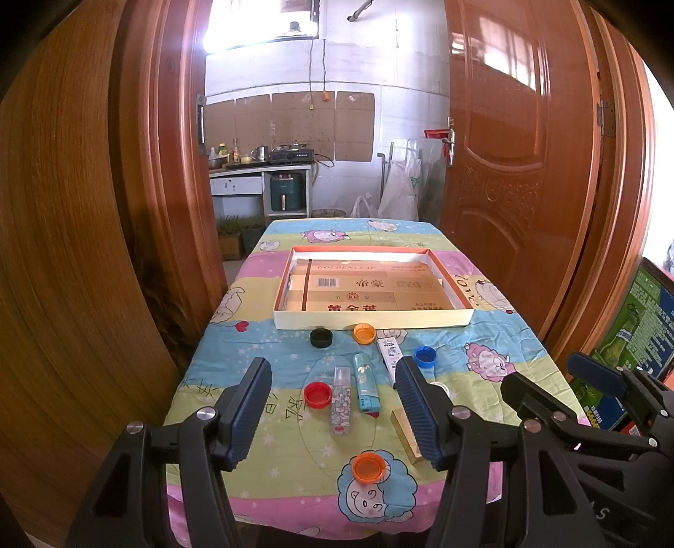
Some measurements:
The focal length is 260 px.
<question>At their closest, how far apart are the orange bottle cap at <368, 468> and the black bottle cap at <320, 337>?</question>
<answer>around 15.8 cm</answer>
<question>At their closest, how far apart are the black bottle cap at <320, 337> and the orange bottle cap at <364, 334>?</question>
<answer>around 3.1 cm</answer>
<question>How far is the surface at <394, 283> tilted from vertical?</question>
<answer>around 88°</answer>
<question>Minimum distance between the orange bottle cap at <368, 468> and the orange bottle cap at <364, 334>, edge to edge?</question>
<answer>around 15.7 cm</answer>
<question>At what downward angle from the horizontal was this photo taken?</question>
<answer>around 29°</answer>
